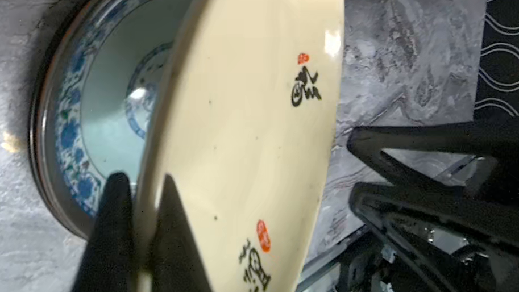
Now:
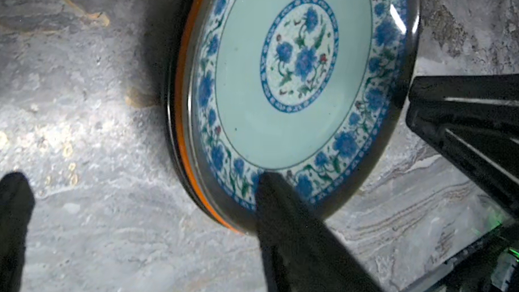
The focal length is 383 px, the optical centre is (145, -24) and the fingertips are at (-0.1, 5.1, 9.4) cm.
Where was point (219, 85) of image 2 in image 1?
[85, 127]
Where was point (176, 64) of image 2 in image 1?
[37, 115]
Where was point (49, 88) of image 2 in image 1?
out of view
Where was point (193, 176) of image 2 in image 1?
[56, 207]
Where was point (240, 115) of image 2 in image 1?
[109, 149]
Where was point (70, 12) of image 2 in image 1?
out of view
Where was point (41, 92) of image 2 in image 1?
out of view
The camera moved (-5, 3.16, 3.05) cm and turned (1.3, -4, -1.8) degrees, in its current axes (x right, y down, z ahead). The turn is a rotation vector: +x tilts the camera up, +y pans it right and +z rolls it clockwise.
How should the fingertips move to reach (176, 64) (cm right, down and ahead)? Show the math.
Match in image 1: (37, 115)
Lens distortion: small
With the camera's turn undone = (37, 115) rotated by (-1.3, 4, 1.8) degrees = (60, 119)
Shift in x = 60 − 176 = -116 px
Pixels from centre = 60 − 145 = -85 px
Depth = (focal length × move right − pixels from centre × move ahead) ÷ shift = (383 × (-5) − (-85) × 3.05) ÷ (-116) = (-1915 − (-259.25)) ÷ (-116) = -1655.75 ÷ (-116) = 14.3 cm
Right of the camera ≈ 1.1 cm
Down from the camera ≈ 3.1 cm
Offset = (right, down, depth) − fingertips = (1.1, 3.1, 14.3) − (-0.1, 5.1, 9.4) = (1.2, -2.0, 4.9) cm
Would the fingertips close on that exact spot? no
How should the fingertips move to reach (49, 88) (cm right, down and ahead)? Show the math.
Match in image 1: out of view, so can't triangulate
Estimated depth ≈ 14.1 cm
Right of the camera ≈ -3.5 cm
Down from the camera ≈ 3.9 cm
Offset = (right, down, depth) − fingertips = (-3.5, 3.9, 14.1) − (-0.1, 5.1, 9.4) = (-3.4, -1.2, 4.7) cm
Would the fingertips close on that exact spot? no
